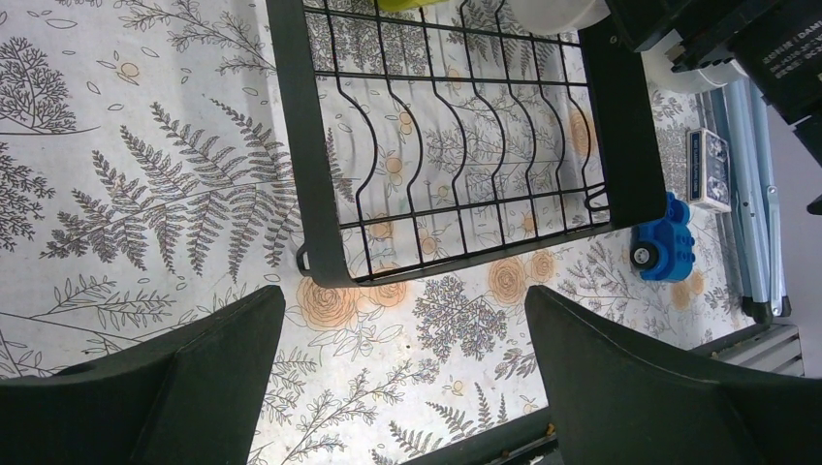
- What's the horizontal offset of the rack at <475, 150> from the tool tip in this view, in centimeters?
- right by 5.1 cm
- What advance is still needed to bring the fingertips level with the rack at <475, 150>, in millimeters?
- 179 mm
